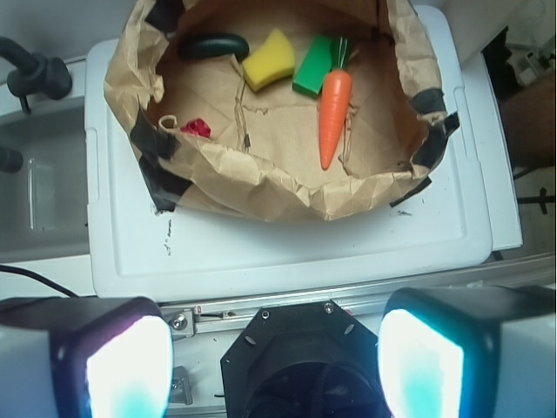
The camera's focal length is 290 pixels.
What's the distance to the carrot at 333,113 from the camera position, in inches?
10
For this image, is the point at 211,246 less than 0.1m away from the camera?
no
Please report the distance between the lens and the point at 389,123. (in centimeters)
27
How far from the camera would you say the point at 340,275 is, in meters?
0.27
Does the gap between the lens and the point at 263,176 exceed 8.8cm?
yes
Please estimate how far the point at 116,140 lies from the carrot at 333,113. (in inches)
8
